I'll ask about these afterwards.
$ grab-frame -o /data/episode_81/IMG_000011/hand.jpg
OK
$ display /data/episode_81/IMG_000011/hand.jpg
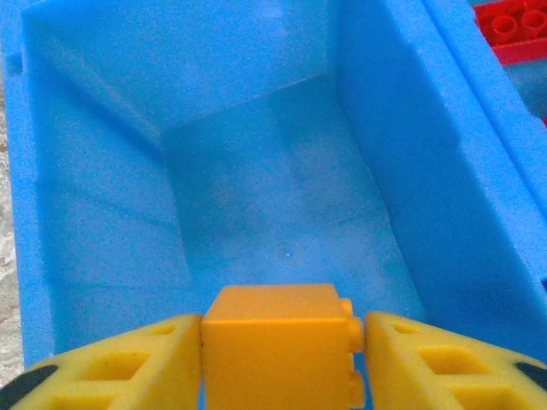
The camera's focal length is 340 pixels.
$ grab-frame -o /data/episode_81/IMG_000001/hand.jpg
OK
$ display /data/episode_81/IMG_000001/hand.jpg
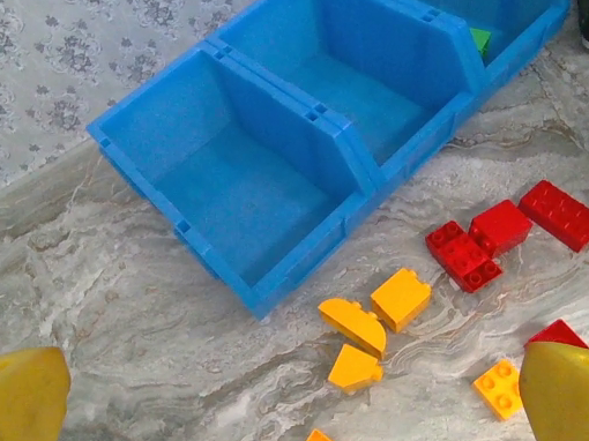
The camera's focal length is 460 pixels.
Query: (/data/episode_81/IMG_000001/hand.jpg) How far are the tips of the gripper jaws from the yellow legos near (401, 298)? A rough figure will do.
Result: 299 mm
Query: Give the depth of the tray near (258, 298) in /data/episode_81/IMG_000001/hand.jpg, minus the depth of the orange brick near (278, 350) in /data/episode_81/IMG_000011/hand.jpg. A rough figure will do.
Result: 285 mm
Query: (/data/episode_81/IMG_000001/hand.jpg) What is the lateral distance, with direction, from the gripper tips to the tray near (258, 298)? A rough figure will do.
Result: left: 26 mm
